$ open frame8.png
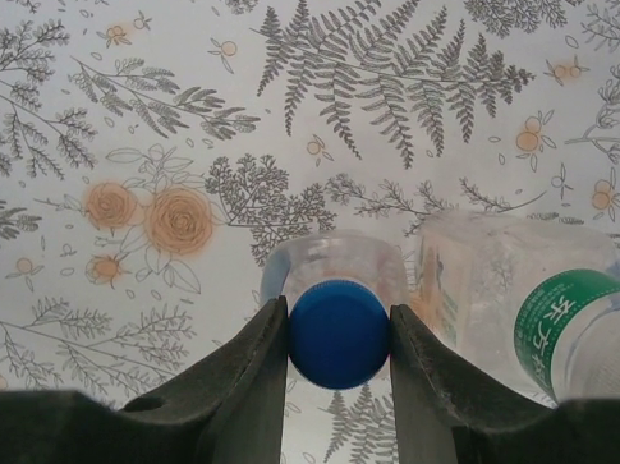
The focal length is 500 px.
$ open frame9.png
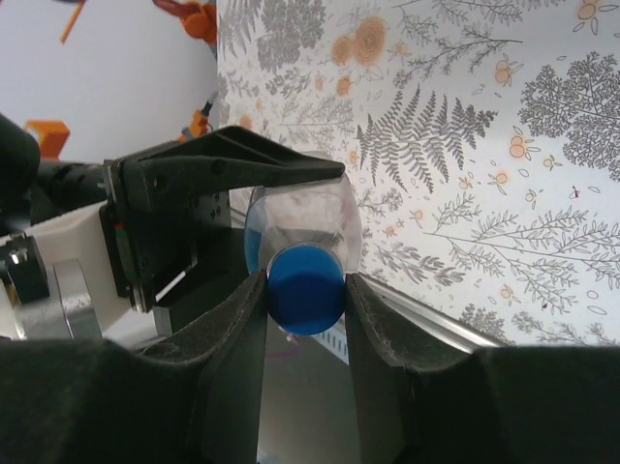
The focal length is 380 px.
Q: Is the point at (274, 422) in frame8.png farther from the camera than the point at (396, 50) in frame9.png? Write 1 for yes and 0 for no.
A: 0
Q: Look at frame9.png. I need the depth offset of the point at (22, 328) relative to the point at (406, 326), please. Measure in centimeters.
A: 3.3 cm.
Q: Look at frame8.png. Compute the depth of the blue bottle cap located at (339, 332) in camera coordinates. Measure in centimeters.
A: 14.0 cm.
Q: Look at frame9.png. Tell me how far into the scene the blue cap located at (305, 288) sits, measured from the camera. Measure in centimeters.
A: 13.6 cm.
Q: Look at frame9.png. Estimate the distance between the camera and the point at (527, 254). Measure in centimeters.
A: 30.0 cm.
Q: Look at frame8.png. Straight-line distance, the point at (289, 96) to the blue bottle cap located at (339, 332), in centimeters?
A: 18.8 cm.
